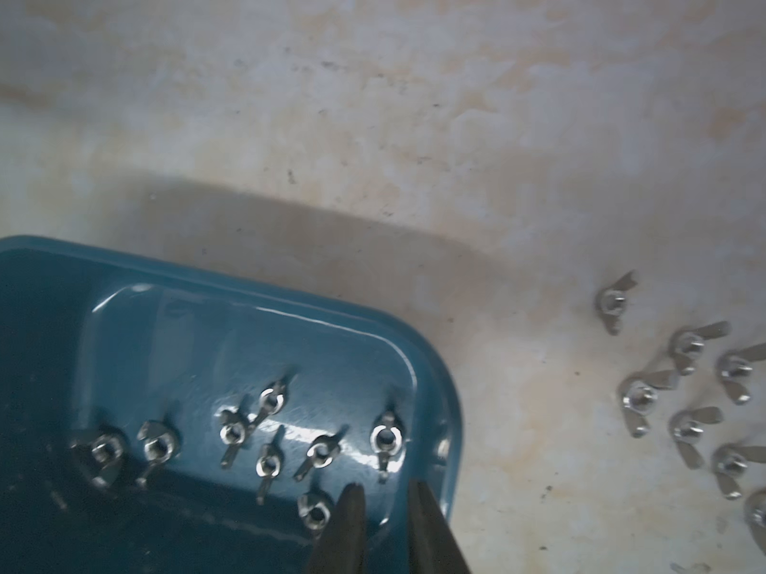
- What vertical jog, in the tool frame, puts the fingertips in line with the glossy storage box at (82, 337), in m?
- Shift 0.023 meters down.
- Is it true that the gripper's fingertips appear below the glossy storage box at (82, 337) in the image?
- Yes.
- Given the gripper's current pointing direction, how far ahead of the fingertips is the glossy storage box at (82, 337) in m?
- About 0.106 meters.
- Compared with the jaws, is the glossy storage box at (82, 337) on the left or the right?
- That's left.
